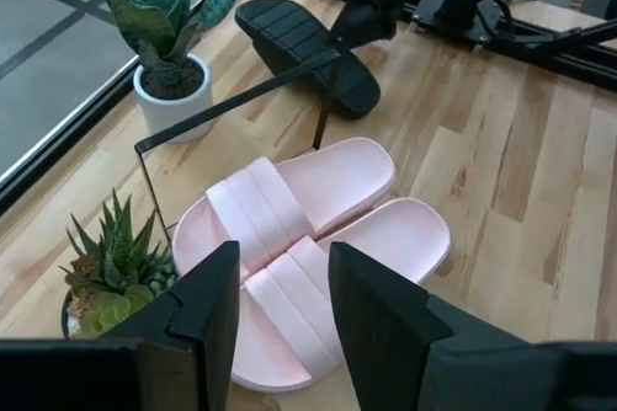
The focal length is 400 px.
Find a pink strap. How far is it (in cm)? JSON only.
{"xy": [319, 362], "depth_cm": 31.8}
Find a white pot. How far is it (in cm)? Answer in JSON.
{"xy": [166, 113], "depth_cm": 48.4}
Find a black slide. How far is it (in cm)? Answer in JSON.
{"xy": [286, 31], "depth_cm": 54.1}
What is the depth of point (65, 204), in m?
0.489
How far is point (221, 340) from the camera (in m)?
0.077
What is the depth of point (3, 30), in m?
2.058
